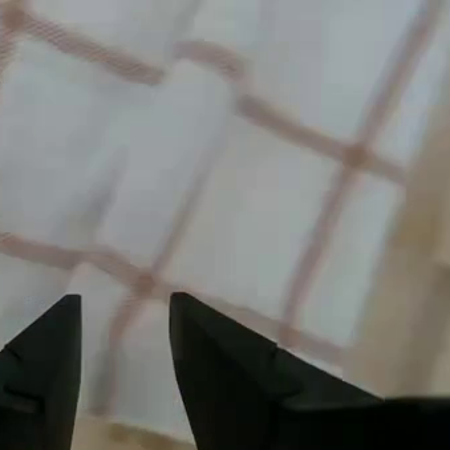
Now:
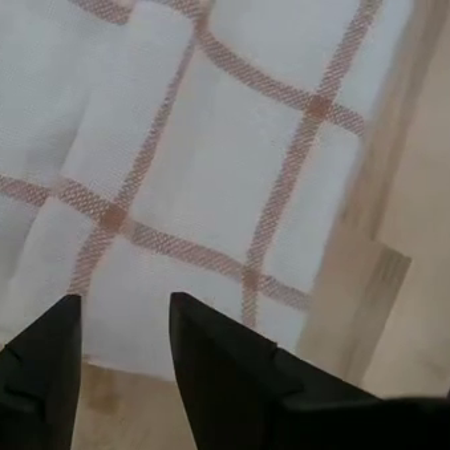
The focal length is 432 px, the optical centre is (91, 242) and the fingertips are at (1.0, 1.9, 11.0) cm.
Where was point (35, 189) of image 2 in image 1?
[67, 255]
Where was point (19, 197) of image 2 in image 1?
[52, 263]
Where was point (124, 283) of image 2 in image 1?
[157, 345]
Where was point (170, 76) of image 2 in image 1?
[206, 136]
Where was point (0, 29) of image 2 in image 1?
[29, 99]
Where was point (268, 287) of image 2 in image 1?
[305, 341]
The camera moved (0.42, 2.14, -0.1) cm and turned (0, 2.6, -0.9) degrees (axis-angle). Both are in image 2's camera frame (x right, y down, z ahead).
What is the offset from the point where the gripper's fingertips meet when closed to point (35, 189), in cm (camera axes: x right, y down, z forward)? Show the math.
Same point in image 1: (67, 255)
Lens distortion: small
With the camera's turn undone = (67, 255) rotated by (0, -2.6, 0.9) degrees = (47, 255)
Shift in y = 255 - 189 = 66 px
Pixels from centre = 255 - 242 = 13 px
Depth = (focal length × move down - pixels from centre × move ahead) / shift = (432 × 2.14 - 13 × (-0.1)) / 66 = (924.48 - (-1.3)) / 66 = 925.78 / 66 = 14.0 cm
Right of the camera = (x - centre x) × depth / focal length = (35 - 91) × 14.0 / 432 = -1.8 cm
Down from the camera = (y - centre y) × depth / focal length = (189 - 242) × 14.0 / 432 = -1.7 cm
From the fingertips = (right, down, depth) - fingertips = (-1.8, -1.7, 14.0) - (1.0, 1.9, 11.0) = (-2.8, -3.6, 3.0) cm
Would the fingertips close on that exact spot? no
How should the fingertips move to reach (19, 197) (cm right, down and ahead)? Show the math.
Same point in image 1: (52, 263)
Lens distortion: small
With the camera's turn undone = (52, 263) rotated by (0, -2.6, 0.9) degrees = (32, 262)
Shift in y = 262 - 197 = 65 px
Pixels from centre = 262 - 242 = 20 px
Depth = (focal length × move down - pixels from centre × move ahead) / shift = (432 × 2.14 - 20 × (-0.1)) / 65 = (924.48 - (-2)) / 65 = 926.48 / 65 = 14.3 cm
Right of the camera = (x - centre x) × depth / focal length = (19 - 91) × 14.3 / 432 = -2.4 cm
Down from the camera = (y - centre y) × depth / focal length = (197 - 242) × 14.3 / 432 = -1.5 cm
From the fingertips = (right, down, depth) - fingertips = (-2.4, -1.5, 14.3) - (1.0, 1.9, 11.0) = (-3.4, -3.4, 3.3) cm
Would the fingertips close on that exact spot? no
